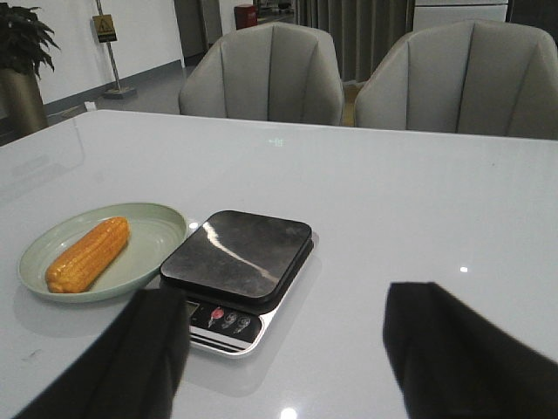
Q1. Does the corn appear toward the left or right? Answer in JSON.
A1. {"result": "left"}

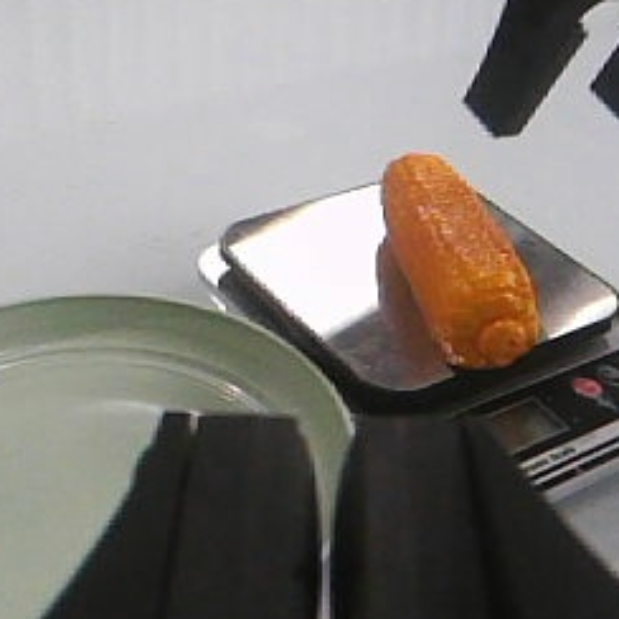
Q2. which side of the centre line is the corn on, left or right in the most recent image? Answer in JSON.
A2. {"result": "right"}

